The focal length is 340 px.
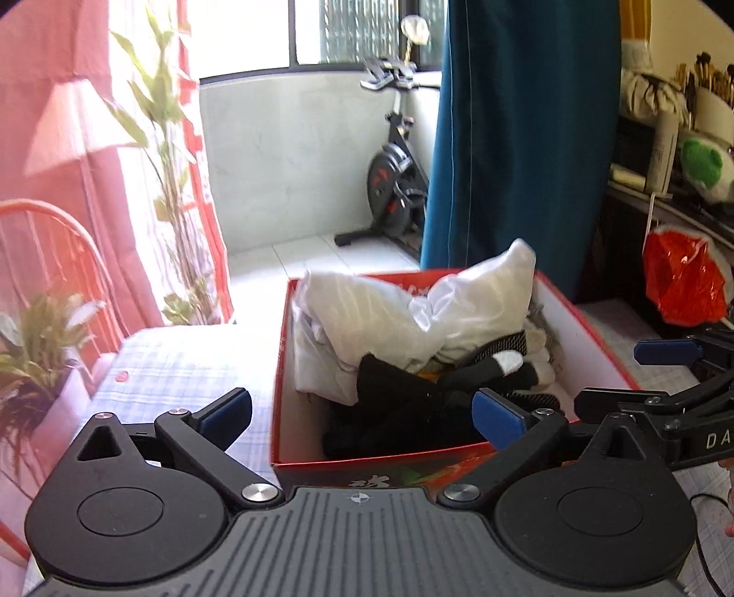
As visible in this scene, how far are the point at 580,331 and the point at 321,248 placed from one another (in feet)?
5.682

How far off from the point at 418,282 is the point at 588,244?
0.341 meters

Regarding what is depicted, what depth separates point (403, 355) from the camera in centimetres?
28.7

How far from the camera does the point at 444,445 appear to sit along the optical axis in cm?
24.1

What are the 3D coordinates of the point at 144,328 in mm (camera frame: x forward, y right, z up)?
(563, -417, -36)

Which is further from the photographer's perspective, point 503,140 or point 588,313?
point 588,313

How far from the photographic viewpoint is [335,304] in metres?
0.276

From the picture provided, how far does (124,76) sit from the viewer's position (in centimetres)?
38.7

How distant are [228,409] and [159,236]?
65.6cm

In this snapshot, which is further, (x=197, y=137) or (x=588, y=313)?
(x=197, y=137)

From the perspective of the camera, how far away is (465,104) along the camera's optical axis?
37.6cm

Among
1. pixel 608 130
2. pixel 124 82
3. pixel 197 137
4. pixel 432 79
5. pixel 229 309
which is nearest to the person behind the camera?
pixel 608 130

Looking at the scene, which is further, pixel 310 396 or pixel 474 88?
pixel 474 88

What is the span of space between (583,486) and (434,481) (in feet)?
0.599

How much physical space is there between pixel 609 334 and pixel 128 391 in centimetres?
76.2

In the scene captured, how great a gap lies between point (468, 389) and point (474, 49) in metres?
0.409

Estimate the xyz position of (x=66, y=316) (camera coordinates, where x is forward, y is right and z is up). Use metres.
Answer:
(0.339, -0.404, -0.009)

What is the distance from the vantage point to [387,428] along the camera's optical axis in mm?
252

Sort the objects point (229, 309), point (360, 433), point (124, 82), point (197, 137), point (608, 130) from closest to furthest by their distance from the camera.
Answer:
1. point (360, 433)
2. point (608, 130)
3. point (124, 82)
4. point (197, 137)
5. point (229, 309)

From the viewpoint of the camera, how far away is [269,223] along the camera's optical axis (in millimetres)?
1946

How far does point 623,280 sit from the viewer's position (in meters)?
0.599

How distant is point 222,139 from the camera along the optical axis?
158.3 cm

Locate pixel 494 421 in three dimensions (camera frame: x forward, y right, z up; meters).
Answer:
(0.112, 0.048, -0.040)
